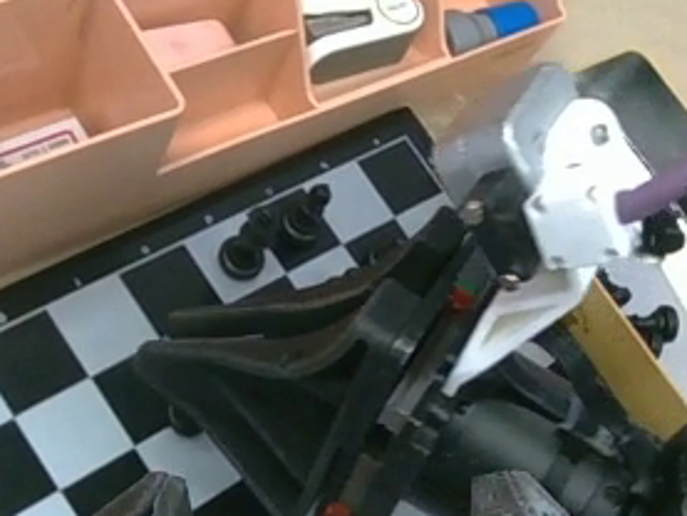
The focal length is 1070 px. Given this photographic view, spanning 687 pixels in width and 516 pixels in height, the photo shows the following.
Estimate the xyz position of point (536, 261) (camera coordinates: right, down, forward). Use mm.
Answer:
(46, 1, 248)

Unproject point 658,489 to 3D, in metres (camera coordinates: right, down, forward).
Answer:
(0.082, 0.060, 0.270)

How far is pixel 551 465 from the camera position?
11.57 inches

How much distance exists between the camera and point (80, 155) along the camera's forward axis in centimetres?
36.9

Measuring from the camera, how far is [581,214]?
0.781 feet

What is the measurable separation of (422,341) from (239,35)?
0.24 meters

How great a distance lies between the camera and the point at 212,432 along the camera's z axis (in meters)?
0.35

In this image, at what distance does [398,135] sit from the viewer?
50.8cm

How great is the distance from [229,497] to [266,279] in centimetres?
9.4

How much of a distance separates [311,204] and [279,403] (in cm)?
13.4

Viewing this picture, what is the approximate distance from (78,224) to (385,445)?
18.2 centimetres

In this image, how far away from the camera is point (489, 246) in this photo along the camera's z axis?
0.814ft

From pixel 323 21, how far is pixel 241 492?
21.0 centimetres

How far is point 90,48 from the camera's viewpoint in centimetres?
42.6

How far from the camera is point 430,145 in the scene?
51.3 cm

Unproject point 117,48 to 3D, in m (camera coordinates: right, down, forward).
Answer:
(-0.084, -0.078, 0.408)

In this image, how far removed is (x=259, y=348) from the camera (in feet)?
1.07
